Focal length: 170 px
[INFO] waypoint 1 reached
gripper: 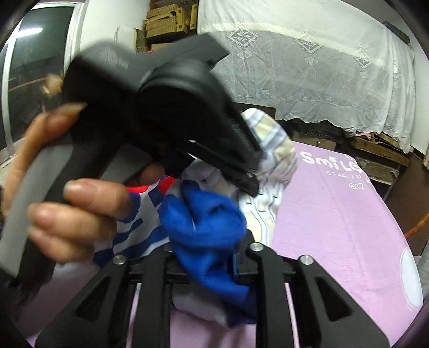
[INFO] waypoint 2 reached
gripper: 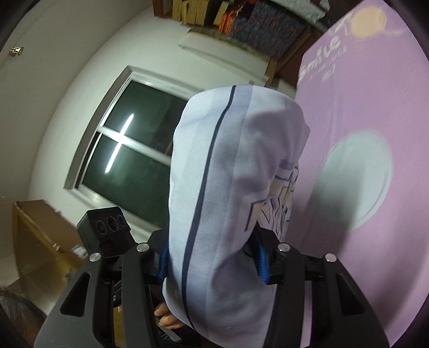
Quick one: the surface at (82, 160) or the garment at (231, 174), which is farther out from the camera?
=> The surface at (82, 160)
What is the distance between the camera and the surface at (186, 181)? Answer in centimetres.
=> 7.9 cm
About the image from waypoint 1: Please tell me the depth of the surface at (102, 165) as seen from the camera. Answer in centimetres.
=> 7.6 cm
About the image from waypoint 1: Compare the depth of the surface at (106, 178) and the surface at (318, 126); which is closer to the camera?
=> The surface at (106, 178)
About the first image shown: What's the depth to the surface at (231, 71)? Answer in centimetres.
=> 89.0 cm
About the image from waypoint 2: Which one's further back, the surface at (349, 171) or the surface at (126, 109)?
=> The surface at (126, 109)
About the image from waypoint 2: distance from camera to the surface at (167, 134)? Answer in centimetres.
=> 122.8 cm
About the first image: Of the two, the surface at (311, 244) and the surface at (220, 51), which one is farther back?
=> The surface at (311, 244)
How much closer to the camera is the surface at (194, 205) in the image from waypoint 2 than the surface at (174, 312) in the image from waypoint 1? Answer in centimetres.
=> 4.1 cm
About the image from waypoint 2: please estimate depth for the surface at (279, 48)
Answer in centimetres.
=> 99.9 cm
